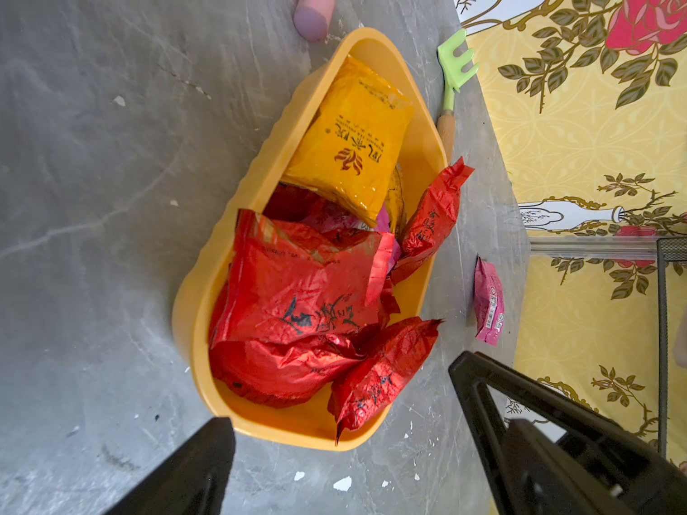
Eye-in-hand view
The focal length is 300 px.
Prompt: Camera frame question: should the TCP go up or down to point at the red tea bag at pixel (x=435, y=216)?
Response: up

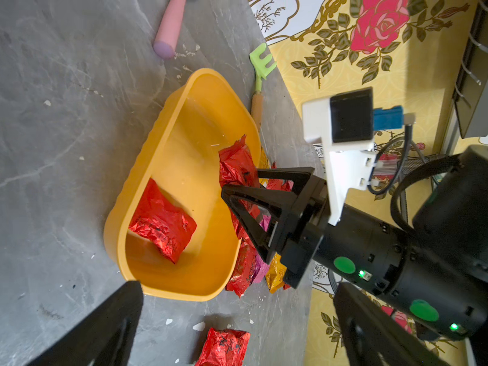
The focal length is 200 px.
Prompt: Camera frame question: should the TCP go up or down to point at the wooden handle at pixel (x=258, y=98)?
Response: up

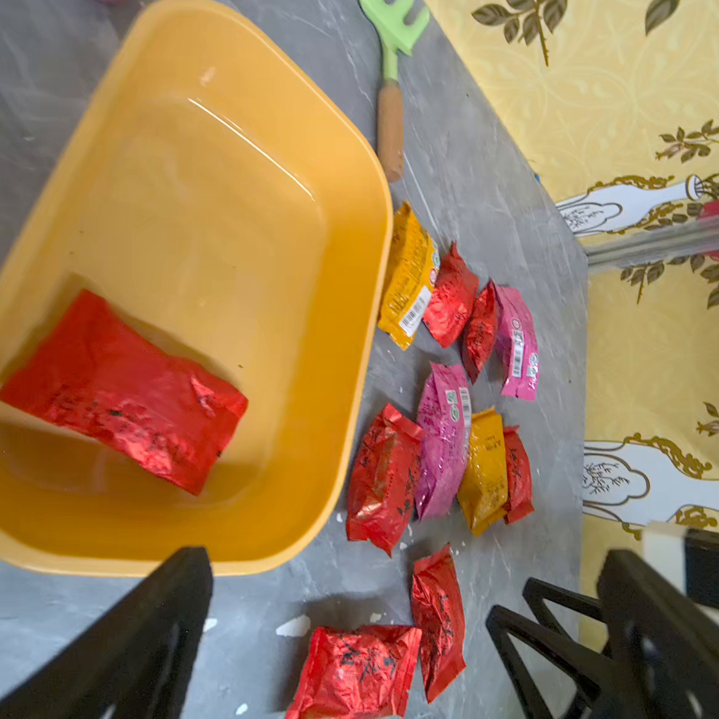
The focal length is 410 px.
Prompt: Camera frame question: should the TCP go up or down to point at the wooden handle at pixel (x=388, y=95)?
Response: up

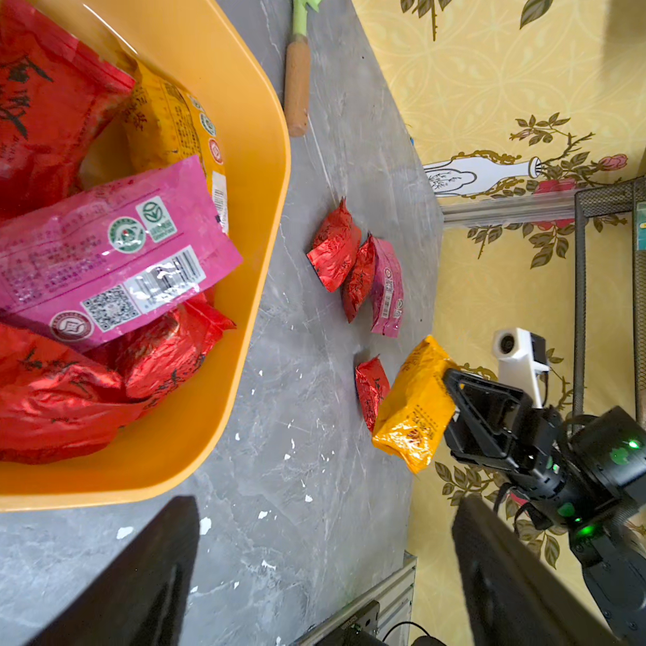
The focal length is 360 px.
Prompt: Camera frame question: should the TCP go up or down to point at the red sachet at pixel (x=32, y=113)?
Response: up

